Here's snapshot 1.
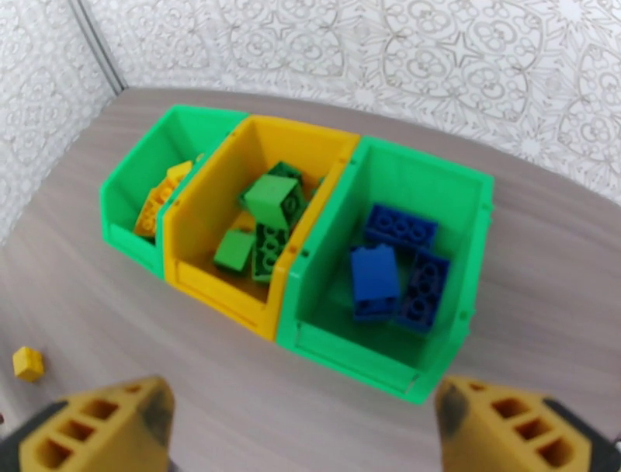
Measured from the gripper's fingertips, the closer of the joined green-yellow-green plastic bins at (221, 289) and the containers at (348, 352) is the containers.
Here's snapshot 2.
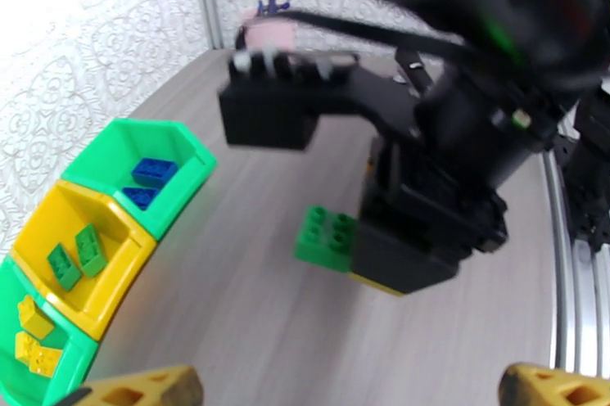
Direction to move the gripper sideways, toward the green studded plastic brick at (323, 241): left.
